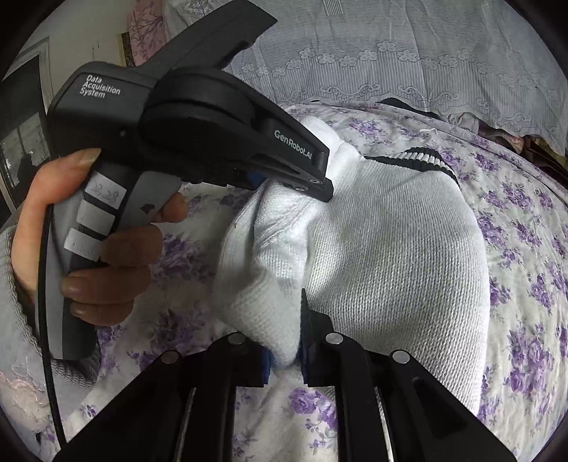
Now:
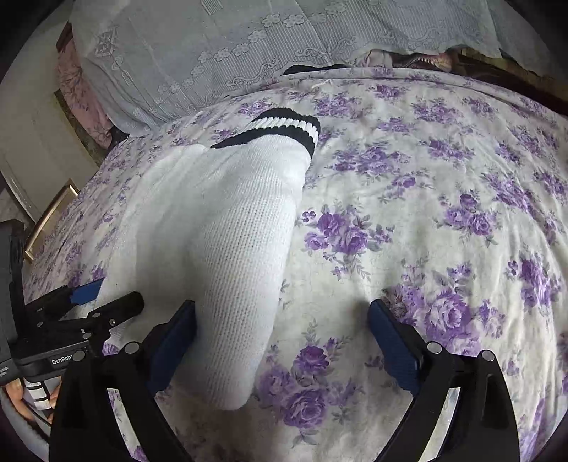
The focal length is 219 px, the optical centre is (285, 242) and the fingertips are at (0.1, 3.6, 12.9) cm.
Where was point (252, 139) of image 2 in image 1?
[428, 170]
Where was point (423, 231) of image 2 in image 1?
[523, 297]
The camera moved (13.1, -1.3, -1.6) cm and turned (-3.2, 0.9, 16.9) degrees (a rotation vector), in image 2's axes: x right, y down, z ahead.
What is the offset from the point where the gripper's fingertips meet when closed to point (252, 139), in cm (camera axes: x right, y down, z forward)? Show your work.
Match in image 1: (428, 170)
Lens distortion: too large to triangulate
Depth by eye ≈ 17.5 cm
Right of the camera ≈ -2.9 cm
Down from the camera ≈ -9.0 cm
Offset = (right, down, depth) − fingertips = (-2.9, -9.0, 17.5) − (0.1, 3.6, 12.9) = (-3.0, -12.6, 4.6) cm
Would the fingertips close on that exact spot? no
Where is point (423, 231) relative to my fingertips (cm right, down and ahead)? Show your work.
Match in image 1: (523, 297)
Lens distortion: too large to triangulate
Depth by eye ≈ 12.1 cm
Right of the camera ≈ 8.9 cm
Down from the camera ≈ -0.7 cm
Offset = (right, down, depth) − fingertips = (8.9, -0.7, 12.1) − (0.1, 3.6, 12.9) = (8.8, -4.3, -0.8) cm
Would the fingertips close on that exact spot? no
